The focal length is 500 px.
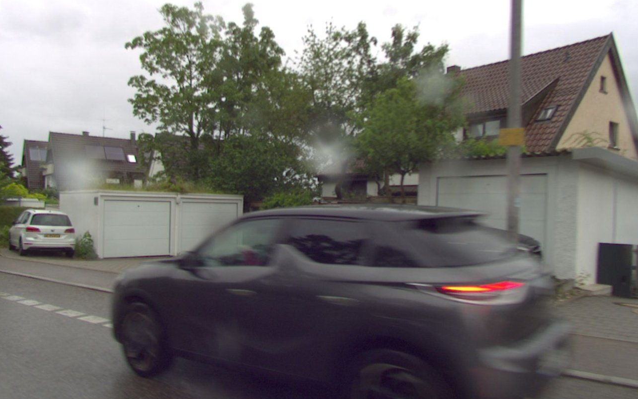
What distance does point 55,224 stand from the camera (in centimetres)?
1614

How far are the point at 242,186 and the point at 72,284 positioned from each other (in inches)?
445

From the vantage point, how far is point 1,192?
59.8 feet

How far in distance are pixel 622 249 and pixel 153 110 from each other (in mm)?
23948

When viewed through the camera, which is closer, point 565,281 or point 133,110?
point 565,281

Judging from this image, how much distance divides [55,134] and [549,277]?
192 ft

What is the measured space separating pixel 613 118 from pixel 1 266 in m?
24.5

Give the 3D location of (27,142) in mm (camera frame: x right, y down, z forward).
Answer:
(-36632, -6937, 59278)

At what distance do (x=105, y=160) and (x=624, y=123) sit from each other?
4781cm

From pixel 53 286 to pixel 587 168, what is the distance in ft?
34.5

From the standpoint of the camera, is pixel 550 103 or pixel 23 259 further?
pixel 550 103

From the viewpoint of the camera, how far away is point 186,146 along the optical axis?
1041 inches

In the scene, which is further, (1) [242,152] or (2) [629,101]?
(2) [629,101]

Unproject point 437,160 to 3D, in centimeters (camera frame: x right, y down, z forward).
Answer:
(250, -80, 1093)

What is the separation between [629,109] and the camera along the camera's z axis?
23959 millimetres

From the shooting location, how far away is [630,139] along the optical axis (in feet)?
80.3

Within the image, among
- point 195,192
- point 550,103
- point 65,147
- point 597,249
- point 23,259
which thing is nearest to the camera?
point 597,249

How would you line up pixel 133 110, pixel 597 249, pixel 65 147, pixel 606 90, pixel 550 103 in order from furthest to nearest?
pixel 65 147 > pixel 133 110 > pixel 606 90 > pixel 550 103 > pixel 597 249

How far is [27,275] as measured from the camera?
443 inches

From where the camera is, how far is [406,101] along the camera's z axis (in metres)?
12.4

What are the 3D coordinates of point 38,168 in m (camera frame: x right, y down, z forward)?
(-34.19, -3.67, 57.47)

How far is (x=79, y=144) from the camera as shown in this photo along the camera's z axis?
5315 centimetres

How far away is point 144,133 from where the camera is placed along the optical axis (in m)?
24.0
